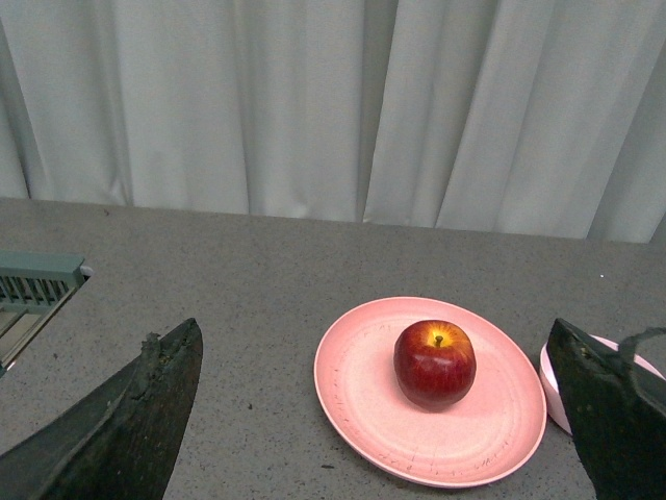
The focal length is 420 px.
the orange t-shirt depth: no orange t-shirt visible
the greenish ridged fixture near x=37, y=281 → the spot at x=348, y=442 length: 504 mm
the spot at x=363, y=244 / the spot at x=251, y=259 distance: 179 mm
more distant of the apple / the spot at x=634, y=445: the apple
